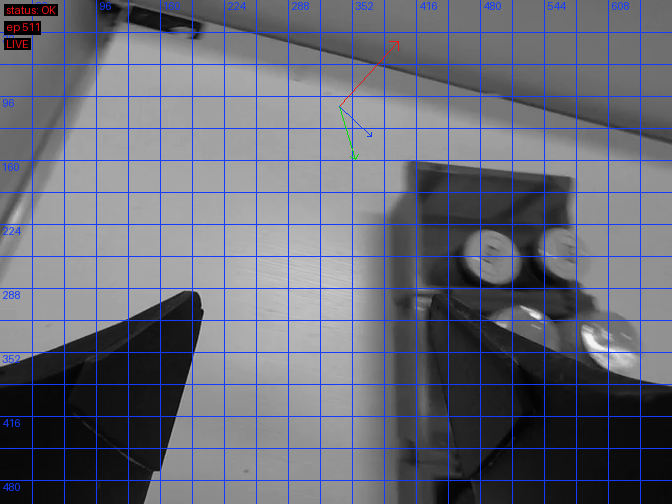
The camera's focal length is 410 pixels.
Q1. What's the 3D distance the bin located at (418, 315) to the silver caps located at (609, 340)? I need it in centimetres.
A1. 17.5 cm

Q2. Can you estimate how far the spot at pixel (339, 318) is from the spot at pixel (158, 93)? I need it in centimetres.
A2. 39.2 cm

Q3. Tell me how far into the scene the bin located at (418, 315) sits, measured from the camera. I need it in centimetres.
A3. 40.4 cm

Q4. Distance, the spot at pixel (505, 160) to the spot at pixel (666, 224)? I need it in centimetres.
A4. 26.5 cm

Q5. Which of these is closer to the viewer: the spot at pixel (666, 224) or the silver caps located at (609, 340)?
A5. The silver caps located at (609, 340)

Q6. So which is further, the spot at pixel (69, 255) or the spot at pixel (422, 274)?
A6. The spot at pixel (69, 255)

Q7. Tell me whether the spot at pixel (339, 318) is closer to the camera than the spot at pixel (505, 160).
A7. Yes

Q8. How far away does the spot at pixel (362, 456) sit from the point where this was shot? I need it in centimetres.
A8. 46.0 cm

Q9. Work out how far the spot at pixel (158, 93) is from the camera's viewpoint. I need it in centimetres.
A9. 56.1 cm

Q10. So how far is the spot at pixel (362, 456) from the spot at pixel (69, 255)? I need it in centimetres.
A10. 41.0 cm

